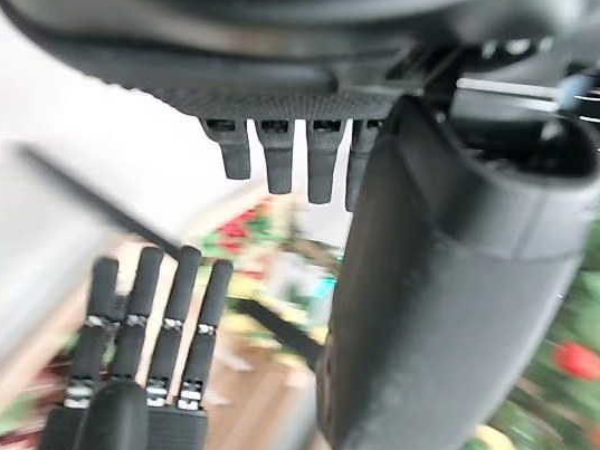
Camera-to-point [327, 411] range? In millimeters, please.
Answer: 85
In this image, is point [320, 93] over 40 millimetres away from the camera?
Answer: yes
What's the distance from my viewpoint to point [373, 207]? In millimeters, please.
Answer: 62
